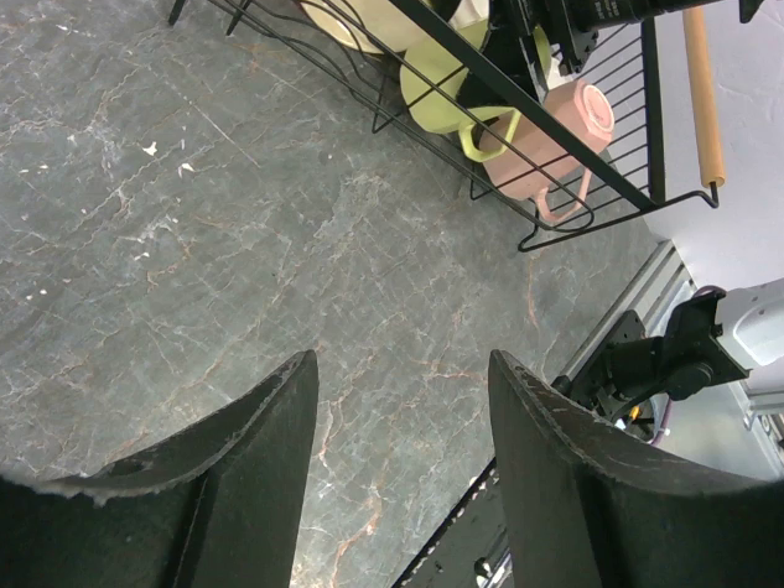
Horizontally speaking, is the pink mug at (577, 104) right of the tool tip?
yes
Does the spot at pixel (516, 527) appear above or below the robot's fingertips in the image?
The spot at pixel (516, 527) appears below the robot's fingertips in the image.
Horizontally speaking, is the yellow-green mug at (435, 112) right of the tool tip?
yes
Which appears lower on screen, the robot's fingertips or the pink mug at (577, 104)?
The robot's fingertips are lower in the picture.
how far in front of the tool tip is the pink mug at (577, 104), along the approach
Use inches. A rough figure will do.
Around 13 in to go.
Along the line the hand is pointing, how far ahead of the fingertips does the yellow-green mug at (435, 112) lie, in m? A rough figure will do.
Approx. 0.35 m.
